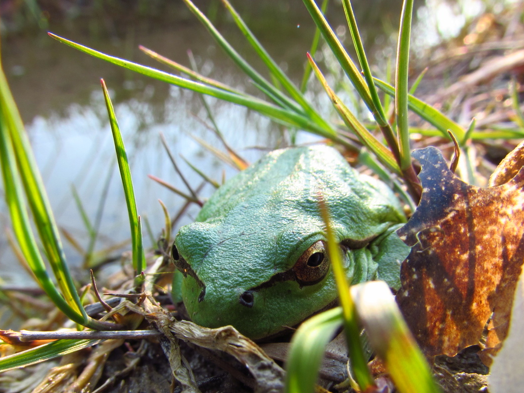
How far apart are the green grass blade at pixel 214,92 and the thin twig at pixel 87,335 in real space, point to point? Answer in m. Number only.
0.048

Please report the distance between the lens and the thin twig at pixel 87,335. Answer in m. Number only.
0.067

